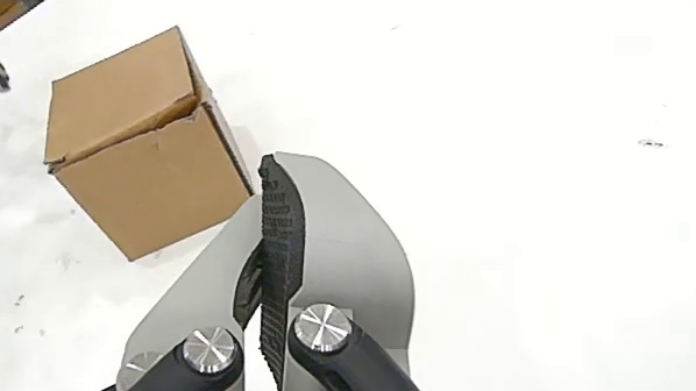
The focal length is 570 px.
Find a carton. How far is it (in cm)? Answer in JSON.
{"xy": [141, 139], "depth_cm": 27.6}
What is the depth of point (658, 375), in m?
0.211
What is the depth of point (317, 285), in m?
0.094
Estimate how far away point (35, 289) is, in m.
0.339
